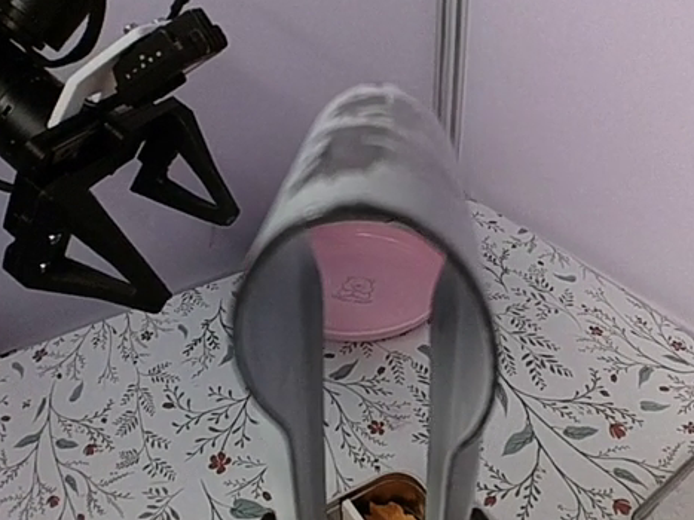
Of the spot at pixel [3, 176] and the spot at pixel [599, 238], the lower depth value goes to the spot at pixel [3, 176].
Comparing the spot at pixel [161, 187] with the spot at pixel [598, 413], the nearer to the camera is the spot at pixel [161, 187].
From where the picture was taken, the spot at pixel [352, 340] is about 45.9 cm away.
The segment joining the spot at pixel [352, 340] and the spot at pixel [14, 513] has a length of 33.4 cm.
